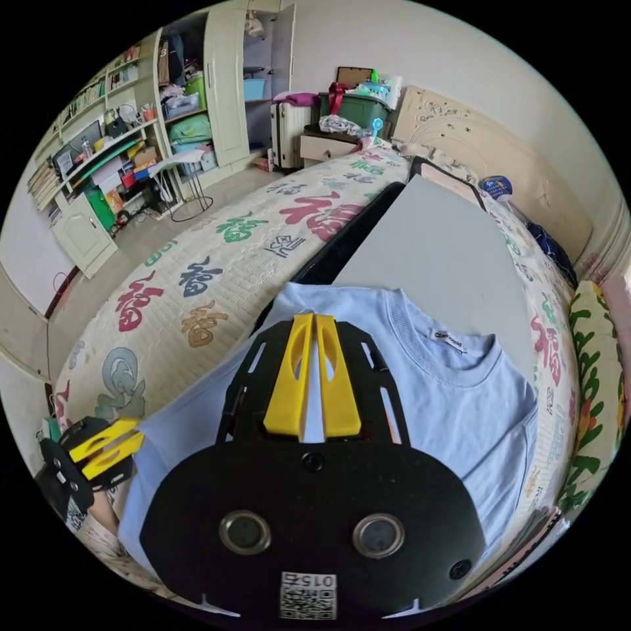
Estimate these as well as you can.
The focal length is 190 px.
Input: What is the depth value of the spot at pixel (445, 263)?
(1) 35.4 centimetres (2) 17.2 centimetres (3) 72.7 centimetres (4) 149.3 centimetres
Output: (1)
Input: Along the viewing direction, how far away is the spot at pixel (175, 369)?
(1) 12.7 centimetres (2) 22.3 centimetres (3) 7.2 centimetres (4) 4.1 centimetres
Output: (2)
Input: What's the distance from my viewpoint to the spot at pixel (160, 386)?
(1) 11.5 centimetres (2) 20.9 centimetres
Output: (2)
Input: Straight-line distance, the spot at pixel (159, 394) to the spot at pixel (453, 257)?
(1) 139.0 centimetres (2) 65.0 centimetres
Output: (2)
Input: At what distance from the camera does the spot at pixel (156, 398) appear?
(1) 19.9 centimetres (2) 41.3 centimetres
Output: (1)
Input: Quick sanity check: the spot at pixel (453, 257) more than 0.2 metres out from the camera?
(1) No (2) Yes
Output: (2)
